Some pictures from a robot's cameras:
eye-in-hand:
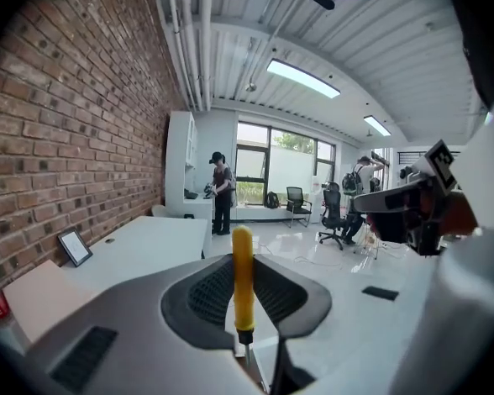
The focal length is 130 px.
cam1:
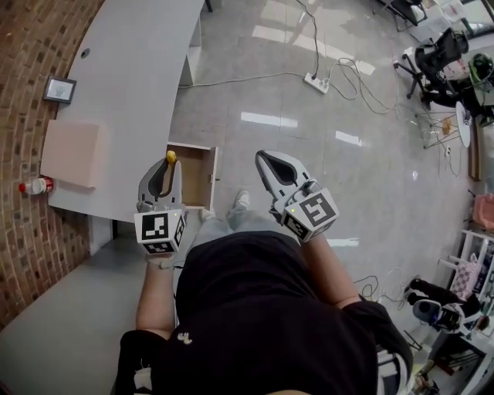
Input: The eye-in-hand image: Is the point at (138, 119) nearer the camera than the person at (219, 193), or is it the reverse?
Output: the point at (138, 119)
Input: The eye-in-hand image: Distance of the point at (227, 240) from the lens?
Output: 7.7 ft
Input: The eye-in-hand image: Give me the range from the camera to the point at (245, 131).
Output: 11.5 ft
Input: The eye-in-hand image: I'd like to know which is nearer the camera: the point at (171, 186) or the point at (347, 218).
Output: the point at (171, 186)
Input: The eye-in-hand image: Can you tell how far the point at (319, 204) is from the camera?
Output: 12.4 ft
